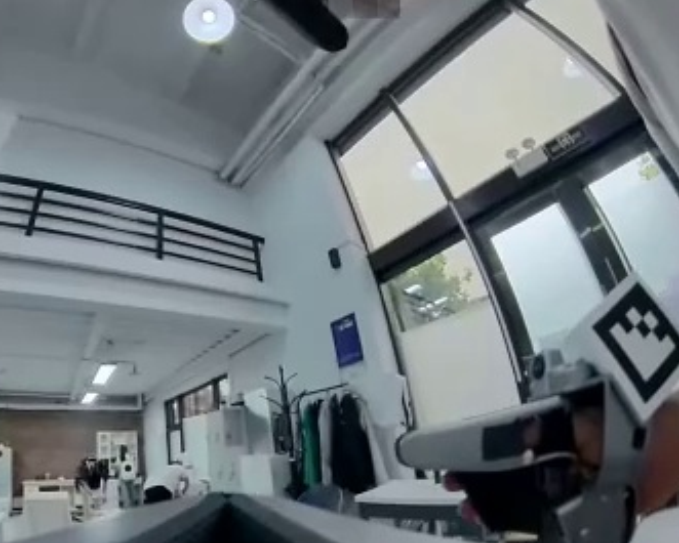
The spot at pixel (372, 121) closer than the spot at pixel (154, 193)? -> No.
The spot at pixel (353, 134) and the spot at pixel (437, 357): which one is nearer to the camera? Reply in plain English. -> The spot at pixel (353, 134) and the spot at pixel (437, 357) differ in depth, and the closer of them is the spot at pixel (437, 357).
Compute the depth of the spot at pixel (64, 76) in camera coordinates. Reply in plain English. -> The spot at pixel (64, 76) has a depth from the camera of 8.9 ft.
hey which is further back, the spot at pixel (181, 281) or the spot at pixel (62, 433)
Reply in plain English. -> Between the spot at pixel (181, 281) and the spot at pixel (62, 433), the object deeper in the scene is the spot at pixel (62, 433).
Tell me how far it is between the spot at pixel (154, 193) and the spot at pixel (62, 433). Reply in plain English. -> The spot at pixel (154, 193) and the spot at pixel (62, 433) are 18.2 ft apart.
how far the spot at pixel (437, 357) from the spot at pixel (181, 281)
Reply in plain English. -> The direct distance between the spot at pixel (437, 357) and the spot at pixel (181, 281) works out to 7.7 ft.
Give the 3D distance separating the spot at pixel (64, 76) and the spot at pixel (353, 134). Reply in plain English. -> From the spot at pixel (64, 76) to the spot at pixel (353, 134) it is 12.1 ft.
